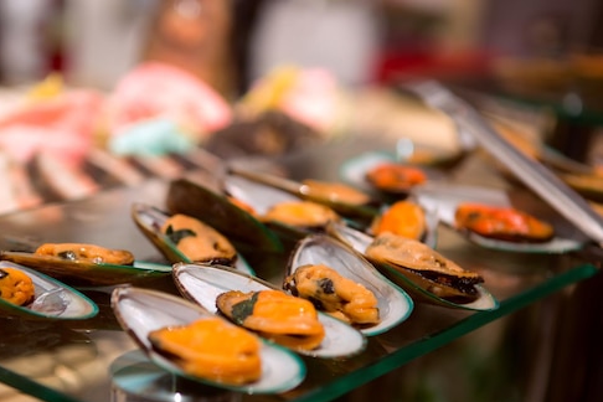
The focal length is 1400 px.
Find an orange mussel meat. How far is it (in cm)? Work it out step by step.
Location: (503, 223)
Endpoints: (454, 215), (553, 233)
Span in the image = √((553 − 454)² + (233 − 215)²) = 101 px
Real span ≈ 5.4 cm
Depth = focal length × real span ÷ span in the image = 1400 × 5.4 ÷ 101 = 74.9 cm
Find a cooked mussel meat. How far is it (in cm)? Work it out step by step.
Location: (424, 267)
Endpoints: (371, 242), (478, 293)
Span in the image = √((478 − 371)² + (293 − 242)²) = 119 px
Real span ≈ 5.4 cm
Depth = focal length × real span ÷ span in the image = 1400 × 5.4 ÷ 119 = 63.5 cm
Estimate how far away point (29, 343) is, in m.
0.58
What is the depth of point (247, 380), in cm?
54.6
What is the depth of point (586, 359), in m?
0.92
